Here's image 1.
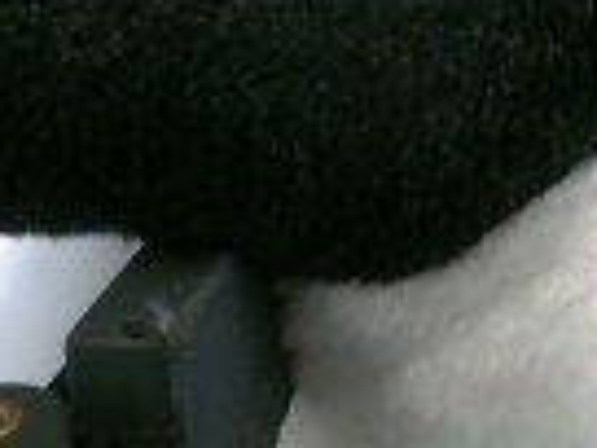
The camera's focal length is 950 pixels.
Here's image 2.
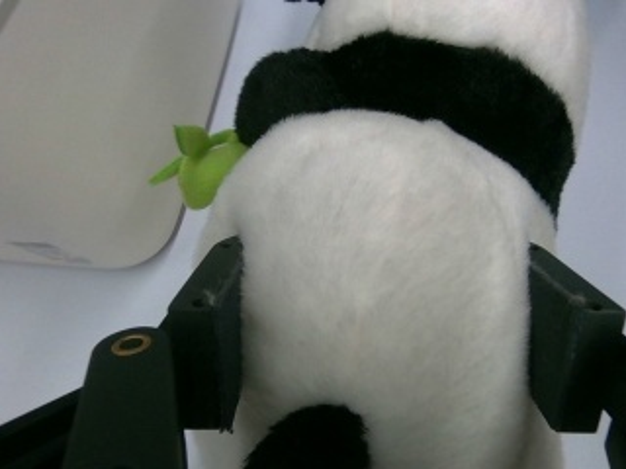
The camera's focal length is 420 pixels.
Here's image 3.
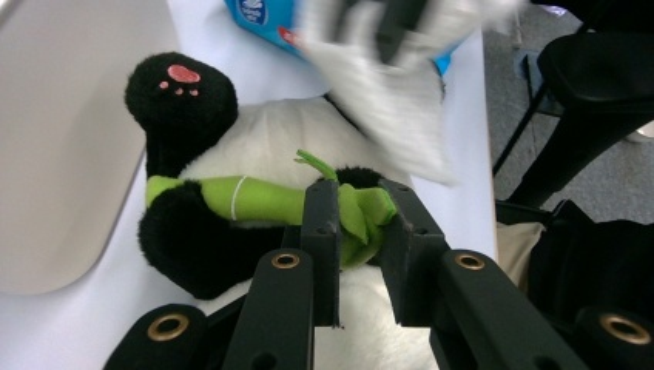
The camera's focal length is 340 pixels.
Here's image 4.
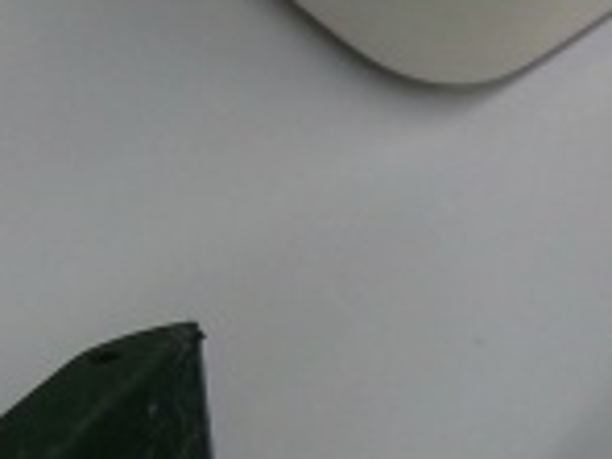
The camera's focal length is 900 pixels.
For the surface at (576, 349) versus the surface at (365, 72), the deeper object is the surface at (365, 72).
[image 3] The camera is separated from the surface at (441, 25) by 112 mm.
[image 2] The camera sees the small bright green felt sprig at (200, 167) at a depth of 136 mm.
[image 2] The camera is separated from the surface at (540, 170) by 103 mm.
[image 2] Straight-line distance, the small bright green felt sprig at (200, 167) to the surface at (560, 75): 104 mm.
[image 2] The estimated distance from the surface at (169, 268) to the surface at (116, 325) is 43 mm.
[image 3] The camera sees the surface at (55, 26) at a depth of 154 mm.
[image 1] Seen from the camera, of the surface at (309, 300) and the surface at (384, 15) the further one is the surface at (309, 300).
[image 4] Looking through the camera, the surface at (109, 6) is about 220 mm away.
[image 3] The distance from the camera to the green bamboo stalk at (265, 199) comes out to 117 mm.
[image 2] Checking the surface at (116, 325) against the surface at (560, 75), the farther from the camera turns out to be the surface at (116, 325).
